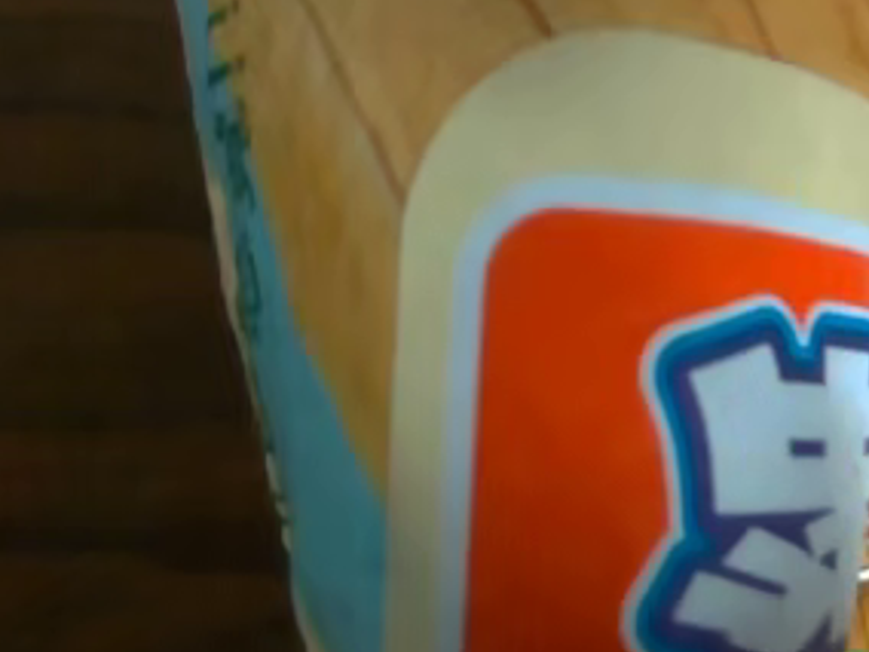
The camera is 133 mm above the work surface.
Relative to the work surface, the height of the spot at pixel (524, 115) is 85 mm.
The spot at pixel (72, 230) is 0 mm above the work surface.
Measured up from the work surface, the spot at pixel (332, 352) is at 72 mm.
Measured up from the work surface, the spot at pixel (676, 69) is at 90 mm.
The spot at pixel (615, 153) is 88 mm above the work surface.
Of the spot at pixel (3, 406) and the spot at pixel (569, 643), the spot at pixel (3, 406) is lower.
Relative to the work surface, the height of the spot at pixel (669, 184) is 89 mm.
